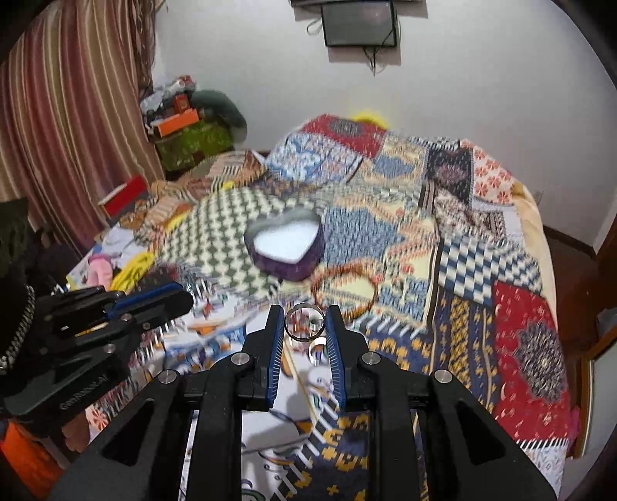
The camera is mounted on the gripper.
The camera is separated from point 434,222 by 297 mm.
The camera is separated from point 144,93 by 1324 mm.
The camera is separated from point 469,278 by 235 mm.
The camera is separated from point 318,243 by 281 mm.
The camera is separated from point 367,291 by 218 mm.
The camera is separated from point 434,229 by 278 mm.
